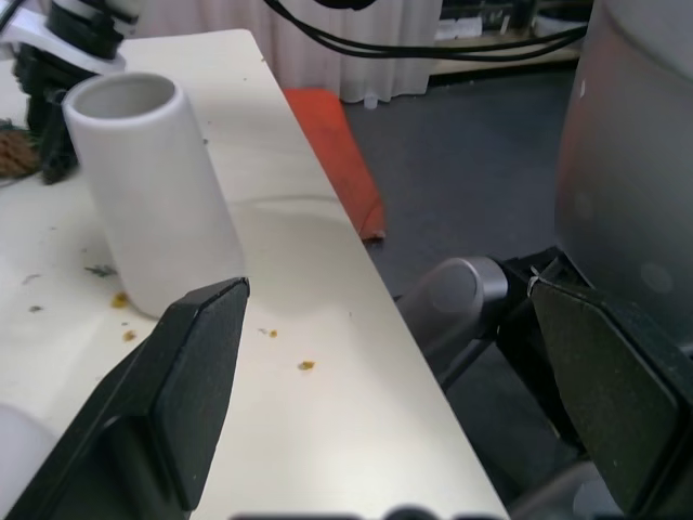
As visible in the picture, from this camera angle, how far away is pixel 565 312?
88 millimetres

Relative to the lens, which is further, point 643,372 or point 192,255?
point 192,255

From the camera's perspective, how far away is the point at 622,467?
72mm

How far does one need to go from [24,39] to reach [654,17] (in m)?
0.39

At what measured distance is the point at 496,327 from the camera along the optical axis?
436 mm

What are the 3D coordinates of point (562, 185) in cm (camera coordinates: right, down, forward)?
(14.3, -5.1, 28.5)

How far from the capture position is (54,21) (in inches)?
12.34

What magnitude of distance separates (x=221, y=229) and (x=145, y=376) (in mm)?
207

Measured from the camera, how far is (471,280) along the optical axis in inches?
17.11

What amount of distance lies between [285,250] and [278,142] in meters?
0.15

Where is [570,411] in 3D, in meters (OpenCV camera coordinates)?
(0.046, 0.031, 0.088)

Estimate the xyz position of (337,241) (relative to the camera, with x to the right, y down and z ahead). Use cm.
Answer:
(-0.8, -1.6, 33.6)

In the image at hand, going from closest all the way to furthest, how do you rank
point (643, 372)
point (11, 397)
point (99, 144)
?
point (643, 372), point (99, 144), point (11, 397)

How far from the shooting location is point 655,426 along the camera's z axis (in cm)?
6.4

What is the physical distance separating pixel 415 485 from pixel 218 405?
0.566ft

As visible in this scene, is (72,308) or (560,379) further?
(72,308)

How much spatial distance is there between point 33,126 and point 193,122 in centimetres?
24.4

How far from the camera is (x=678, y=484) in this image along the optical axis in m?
0.06

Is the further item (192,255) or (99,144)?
(192,255)

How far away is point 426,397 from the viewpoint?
251 millimetres

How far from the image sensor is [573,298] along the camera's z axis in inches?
3.38

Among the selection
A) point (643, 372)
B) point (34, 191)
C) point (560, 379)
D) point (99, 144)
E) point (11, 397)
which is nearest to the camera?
point (643, 372)

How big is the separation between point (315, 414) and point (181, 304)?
0.592 ft
